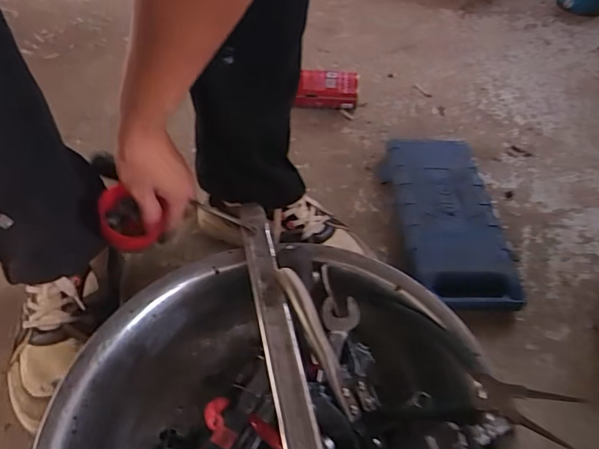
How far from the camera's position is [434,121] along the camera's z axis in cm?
84.9

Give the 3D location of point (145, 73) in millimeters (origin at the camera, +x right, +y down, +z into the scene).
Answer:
(-127, -125, 387)

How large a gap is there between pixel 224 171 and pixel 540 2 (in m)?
1.17

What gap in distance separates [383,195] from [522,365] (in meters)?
0.31

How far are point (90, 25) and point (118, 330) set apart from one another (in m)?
0.90

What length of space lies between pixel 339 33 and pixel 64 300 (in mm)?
841

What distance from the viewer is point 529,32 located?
107.9 centimetres

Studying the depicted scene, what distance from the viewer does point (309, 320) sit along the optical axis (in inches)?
16.67

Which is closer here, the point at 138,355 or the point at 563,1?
the point at 138,355

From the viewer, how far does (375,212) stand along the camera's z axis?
26.43 inches

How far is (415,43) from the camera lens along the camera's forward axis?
1038mm

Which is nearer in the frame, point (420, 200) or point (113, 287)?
point (113, 287)

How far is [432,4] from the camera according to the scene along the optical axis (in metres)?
1.22

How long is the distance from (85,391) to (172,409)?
0.11 metres

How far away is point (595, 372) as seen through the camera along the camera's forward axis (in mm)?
499

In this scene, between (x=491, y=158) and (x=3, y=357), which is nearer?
(x=3, y=357)

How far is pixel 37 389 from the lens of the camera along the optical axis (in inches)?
17.61

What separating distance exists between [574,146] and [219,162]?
67.2cm

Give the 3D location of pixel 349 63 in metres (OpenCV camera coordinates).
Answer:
(0.109, -0.345, 0.959)

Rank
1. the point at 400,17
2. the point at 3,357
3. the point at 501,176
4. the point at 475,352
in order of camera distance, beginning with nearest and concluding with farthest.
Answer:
the point at 475,352, the point at 3,357, the point at 501,176, the point at 400,17

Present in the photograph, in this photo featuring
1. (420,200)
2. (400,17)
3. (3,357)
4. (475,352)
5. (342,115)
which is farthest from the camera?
(400,17)

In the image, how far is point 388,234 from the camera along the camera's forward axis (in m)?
0.64

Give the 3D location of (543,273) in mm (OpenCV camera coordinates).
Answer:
(338, 68, 601)
